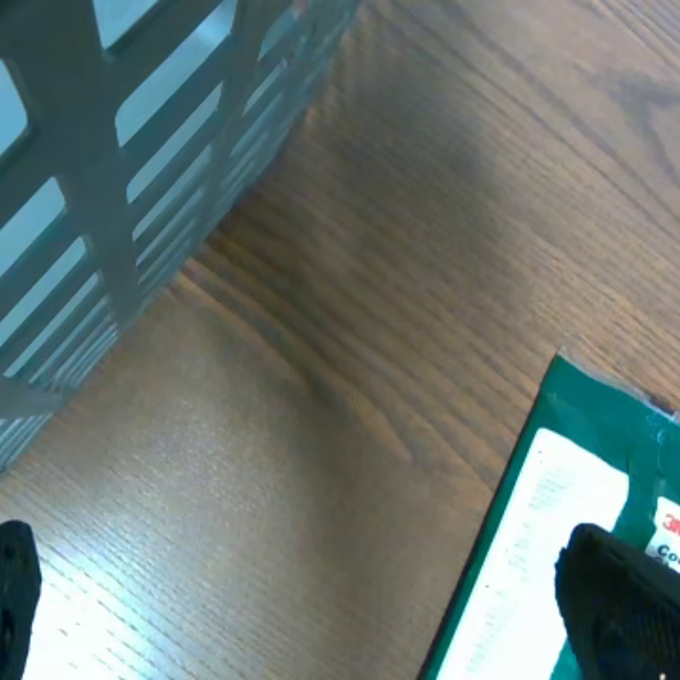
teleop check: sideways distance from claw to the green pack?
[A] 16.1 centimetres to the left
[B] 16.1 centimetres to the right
B
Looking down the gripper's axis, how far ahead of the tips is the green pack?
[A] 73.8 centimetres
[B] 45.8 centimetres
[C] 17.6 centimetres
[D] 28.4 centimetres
C
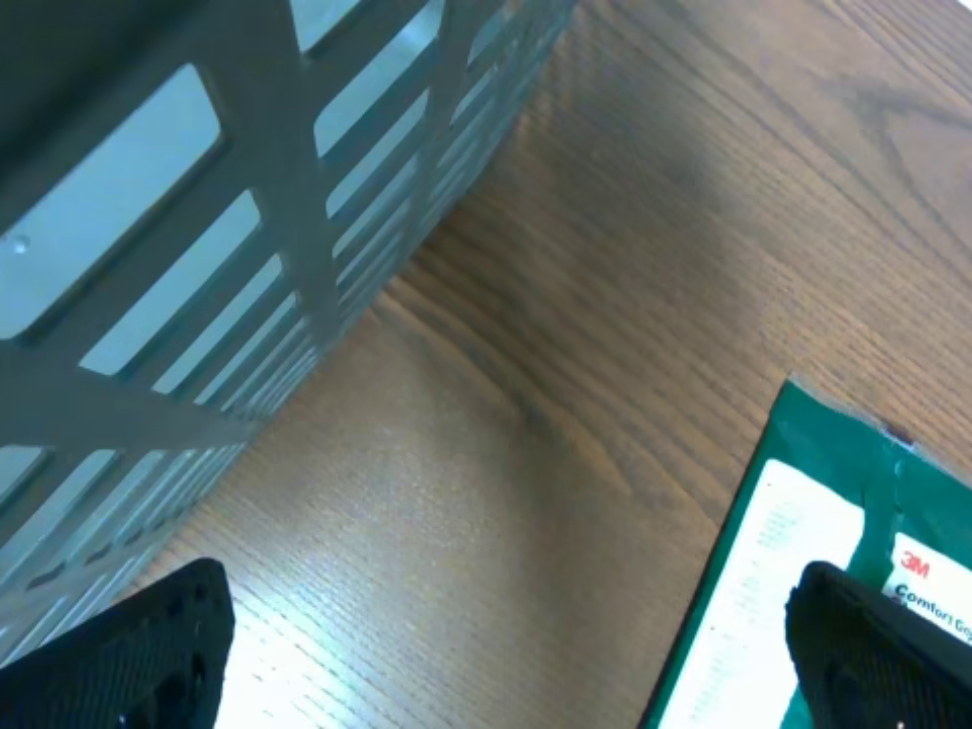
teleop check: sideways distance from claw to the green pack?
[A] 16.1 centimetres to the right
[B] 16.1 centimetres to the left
A
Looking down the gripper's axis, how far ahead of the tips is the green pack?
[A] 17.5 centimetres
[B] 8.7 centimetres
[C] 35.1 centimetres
A
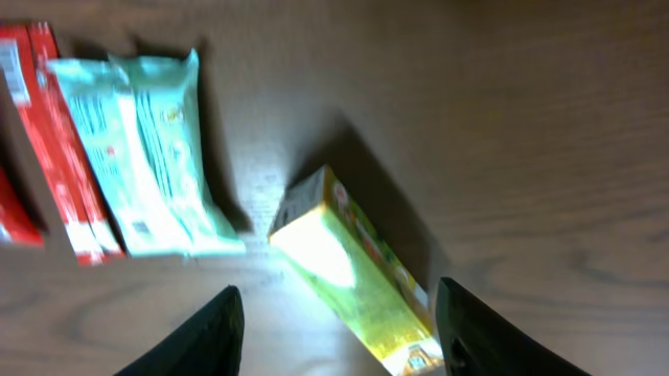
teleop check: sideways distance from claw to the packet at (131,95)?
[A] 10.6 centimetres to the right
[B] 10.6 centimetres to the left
B
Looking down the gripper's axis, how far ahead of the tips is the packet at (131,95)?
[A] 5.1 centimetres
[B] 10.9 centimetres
B
